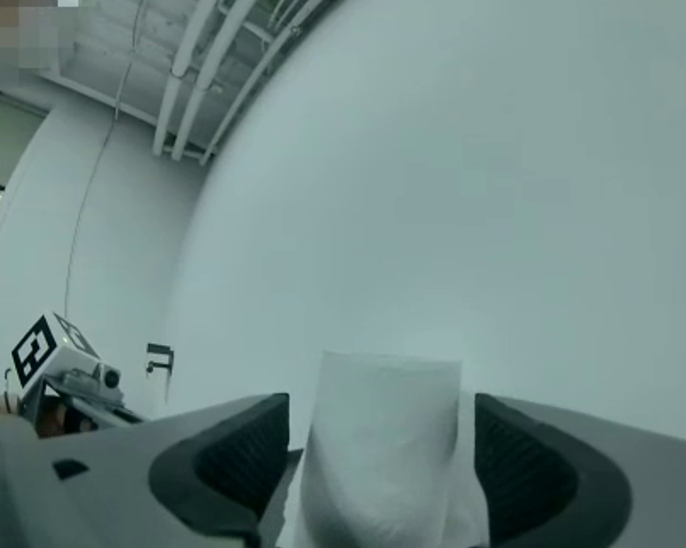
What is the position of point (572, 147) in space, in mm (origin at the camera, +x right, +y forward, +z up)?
(127, 102, 73)

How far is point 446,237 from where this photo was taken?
0.511 feet

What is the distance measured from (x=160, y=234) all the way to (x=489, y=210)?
2409 mm

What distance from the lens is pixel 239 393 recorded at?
33.8cm

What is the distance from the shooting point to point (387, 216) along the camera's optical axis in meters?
0.21

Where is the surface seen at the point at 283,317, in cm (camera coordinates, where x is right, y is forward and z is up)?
(-6.9, 29.3, -5.0)

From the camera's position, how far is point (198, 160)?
7.262ft

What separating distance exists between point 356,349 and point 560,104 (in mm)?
223

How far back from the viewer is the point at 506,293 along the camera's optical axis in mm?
117

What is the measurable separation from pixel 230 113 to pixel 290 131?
1422mm

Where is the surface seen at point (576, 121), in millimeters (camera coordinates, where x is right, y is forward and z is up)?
(134, 101, 92)

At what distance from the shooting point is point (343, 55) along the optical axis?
46.1 cm

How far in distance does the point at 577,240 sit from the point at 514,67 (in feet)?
0.52

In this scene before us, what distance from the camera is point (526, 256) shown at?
0.371 feet

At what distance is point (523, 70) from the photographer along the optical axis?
135 mm

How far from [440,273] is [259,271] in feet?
1.00

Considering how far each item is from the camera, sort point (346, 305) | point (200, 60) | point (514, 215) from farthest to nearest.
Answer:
point (200, 60), point (346, 305), point (514, 215)

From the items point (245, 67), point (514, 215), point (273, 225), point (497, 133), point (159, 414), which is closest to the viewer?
point (514, 215)

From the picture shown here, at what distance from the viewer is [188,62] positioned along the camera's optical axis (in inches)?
45.70

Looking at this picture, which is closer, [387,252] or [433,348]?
[433,348]

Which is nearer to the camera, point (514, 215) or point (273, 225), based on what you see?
point (514, 215)

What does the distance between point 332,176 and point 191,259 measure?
1076mm

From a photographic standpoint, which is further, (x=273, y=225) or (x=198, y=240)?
(x=198, y=240)
